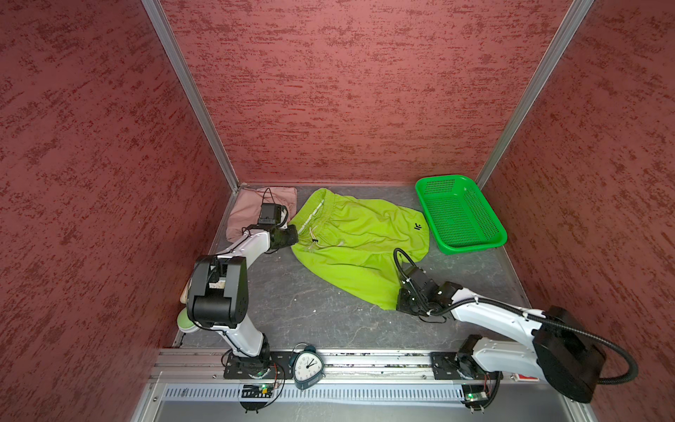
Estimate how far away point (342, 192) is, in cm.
120.0
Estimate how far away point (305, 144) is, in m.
1.083
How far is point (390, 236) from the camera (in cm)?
104.4
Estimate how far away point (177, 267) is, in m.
0.854
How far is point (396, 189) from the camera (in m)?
1.227
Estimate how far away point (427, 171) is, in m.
1.208
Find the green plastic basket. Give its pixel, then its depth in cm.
(460, 219), 110.7 cm
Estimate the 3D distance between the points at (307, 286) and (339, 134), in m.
0.608
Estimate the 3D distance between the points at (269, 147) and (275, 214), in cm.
44.4
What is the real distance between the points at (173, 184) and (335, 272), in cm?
61.7
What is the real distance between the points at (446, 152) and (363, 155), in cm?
36.6
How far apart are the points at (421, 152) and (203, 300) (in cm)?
97.4
